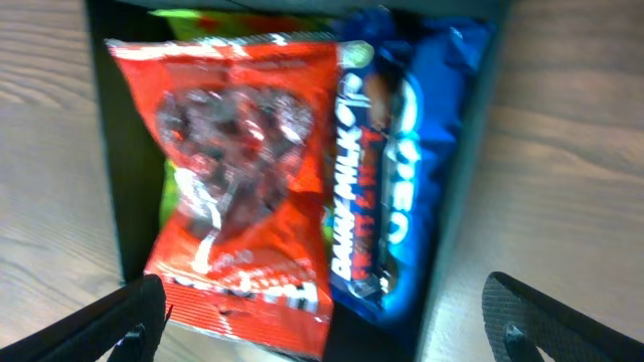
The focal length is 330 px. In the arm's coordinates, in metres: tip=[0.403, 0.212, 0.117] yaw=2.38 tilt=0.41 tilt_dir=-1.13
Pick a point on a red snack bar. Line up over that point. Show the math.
Red snack bar: at (233, 96)
Where the gripper would land: (371, 219)
Error right in the image ≈ -0.065 m
Error up in the image ≈ 0.055 m
Image right, in the arm's axes = (cos(yaw), sin(yaw)) = (cos(2.38), sin(2.38)) = (-0.724, 0.690)
Image up, in the arm's axes = (-sin(yaw), cos(yaw)) = (-0.690, -0.724)
Move = error right * image right + error up * image up = -0.065 * (-0.724, 0.690) + 0.055 * (-0.690, -0.724) = (0.009, -0.085) m
New position = tip + move = (0.403, 0.212) + (0.009, -0.085) = (0.412, 0.127) m
Length of the move = sqrt(0.009^2 + (-0.085)^2) = 0.085 m
Lined up before moving (within 0.02 m)? 0.085 >= 0.02, so no
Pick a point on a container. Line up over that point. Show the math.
Container: at (122, 21)
Where the gripper would land: (371, 219)
Error right in the image ≈ -0.145 m
Error up in the image ≈ 0.094 m
Image right, in the arm's axes = (cos(yaw), sin(yaw)) = (cos(2.38), sin(2.38)) = (-0.724, 0.690)
Image up, in the arm's axes = (-sin(yaw), cos(yaw)) = (-0.690, -0.724)
Move = error right * image right + error up * image up = -0.145 * (-0.724, 0.690) + 0.094 * (-0.690, -0.724) = (0.040, -0.168) m
New position = tip + move = (0.403, 0.212) + (0.040, -0.168) = (0.443, 0.044) m
Length of the move = sqrt(0.040^2 + (-0.168)^2) = 0.173 m
Lined up before moving (within 0.02 m)? 0.173 >= 0.02, so no
